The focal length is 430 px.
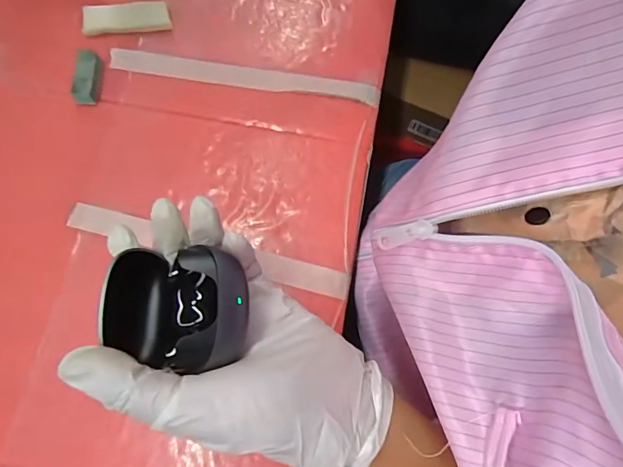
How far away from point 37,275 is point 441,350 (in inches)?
11.02

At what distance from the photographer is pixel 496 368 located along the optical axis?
0.615 feet

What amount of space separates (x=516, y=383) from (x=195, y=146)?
269mm

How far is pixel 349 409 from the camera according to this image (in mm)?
180

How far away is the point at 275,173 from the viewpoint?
330mm

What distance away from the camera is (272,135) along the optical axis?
33.9 centimetres

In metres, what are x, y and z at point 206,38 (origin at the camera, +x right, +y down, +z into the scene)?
(-0.087, -0.162, 0.356)

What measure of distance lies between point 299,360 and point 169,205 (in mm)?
94

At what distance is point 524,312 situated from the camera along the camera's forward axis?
188 millimetres

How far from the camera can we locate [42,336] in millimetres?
295

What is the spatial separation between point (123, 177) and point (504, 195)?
0.267 meters

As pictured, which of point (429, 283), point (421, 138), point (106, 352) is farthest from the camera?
point (421, 138)

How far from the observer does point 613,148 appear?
18.7 centimetres

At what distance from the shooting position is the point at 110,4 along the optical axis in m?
0.355

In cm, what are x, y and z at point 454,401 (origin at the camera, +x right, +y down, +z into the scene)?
(6.4, 7.5, 18.9)

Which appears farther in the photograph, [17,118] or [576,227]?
[17,118]

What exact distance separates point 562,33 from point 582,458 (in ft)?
0.541

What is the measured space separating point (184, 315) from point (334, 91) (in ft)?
0.773

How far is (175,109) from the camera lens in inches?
13.47

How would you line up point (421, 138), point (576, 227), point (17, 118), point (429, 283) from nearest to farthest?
point (576, 227), point (429, 283), point (17, 118), point (421, 138)

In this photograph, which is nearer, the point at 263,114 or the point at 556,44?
the point at 556,44

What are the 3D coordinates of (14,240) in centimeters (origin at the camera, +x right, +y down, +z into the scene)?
(-21.6, 0.5, 31.1)
